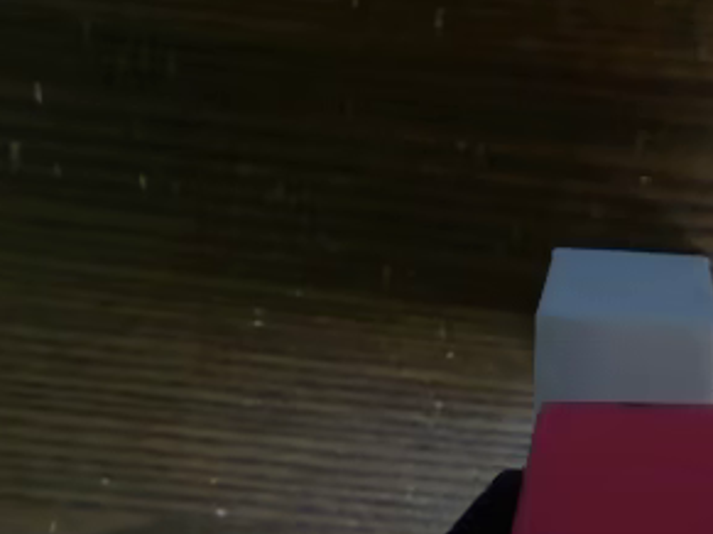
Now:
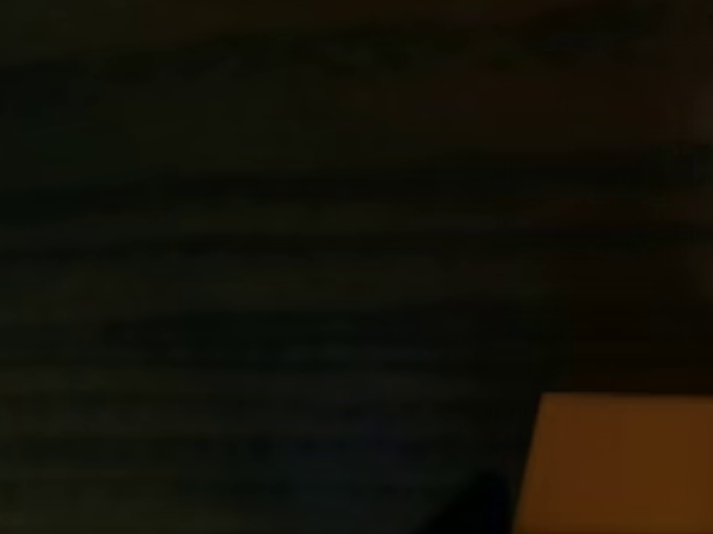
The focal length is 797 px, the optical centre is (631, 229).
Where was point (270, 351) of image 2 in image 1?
out of view
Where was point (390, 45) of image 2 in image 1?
out of view
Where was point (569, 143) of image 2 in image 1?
out of view
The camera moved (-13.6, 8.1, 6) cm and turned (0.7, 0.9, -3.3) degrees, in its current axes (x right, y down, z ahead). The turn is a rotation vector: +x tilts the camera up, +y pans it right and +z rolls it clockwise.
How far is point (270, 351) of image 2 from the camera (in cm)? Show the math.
Match in image 1: out of view, so can't triangulate
Depth by eye ≈ 10.0 cm
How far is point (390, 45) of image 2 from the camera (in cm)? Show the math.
Match in image 1: out of view, so can't triangulate
Depth by eye ≈ 8.9 cm
